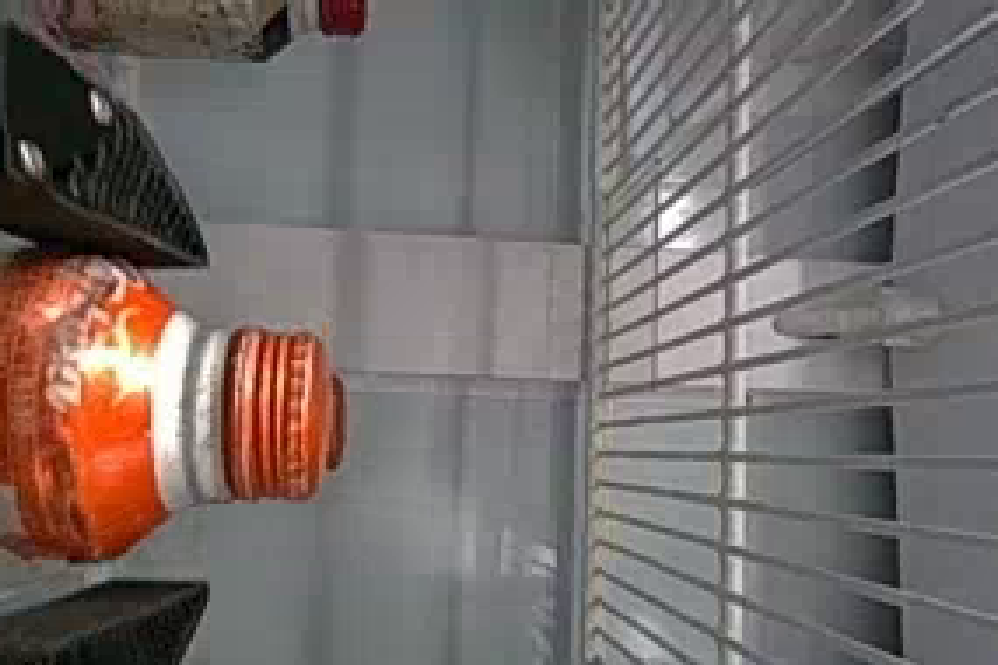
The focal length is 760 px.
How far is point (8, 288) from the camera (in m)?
0.14
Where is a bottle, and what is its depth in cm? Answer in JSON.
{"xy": [47, 414], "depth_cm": 13.4}
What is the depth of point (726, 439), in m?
0.29
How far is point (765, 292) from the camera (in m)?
0.47
